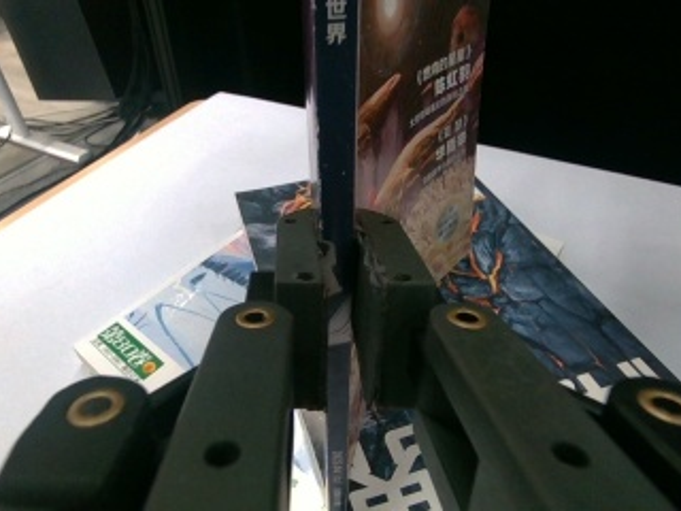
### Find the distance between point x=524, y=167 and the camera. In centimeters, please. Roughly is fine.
I'd estimate 43 cm.

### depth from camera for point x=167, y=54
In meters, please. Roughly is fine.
Approximately 1.41 m.

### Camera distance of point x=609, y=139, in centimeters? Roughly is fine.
110 cm, roughly.

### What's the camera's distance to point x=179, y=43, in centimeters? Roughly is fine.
It's roughly 142 cm from the lens.

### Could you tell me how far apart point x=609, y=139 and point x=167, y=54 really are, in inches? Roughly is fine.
Looks like 50 in.

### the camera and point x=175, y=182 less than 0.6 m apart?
Yes.

